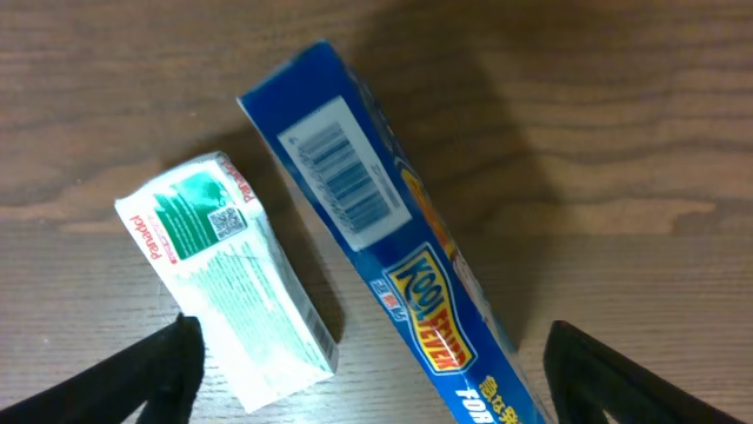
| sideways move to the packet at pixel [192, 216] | left by 8.3 cm |
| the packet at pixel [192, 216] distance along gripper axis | 8.4 cm |
